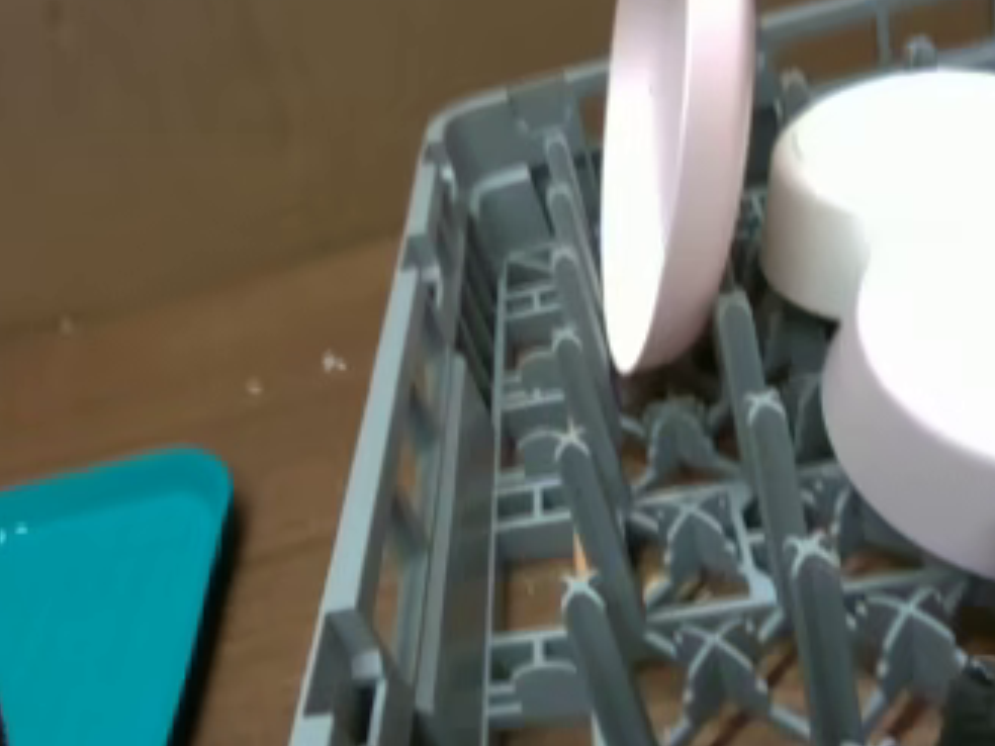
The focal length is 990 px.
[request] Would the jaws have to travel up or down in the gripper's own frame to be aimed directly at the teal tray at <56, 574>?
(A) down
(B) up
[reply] A
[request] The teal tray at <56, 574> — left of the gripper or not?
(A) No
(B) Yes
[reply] B
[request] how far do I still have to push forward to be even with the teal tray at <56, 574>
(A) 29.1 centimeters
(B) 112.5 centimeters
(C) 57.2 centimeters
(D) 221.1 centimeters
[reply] A
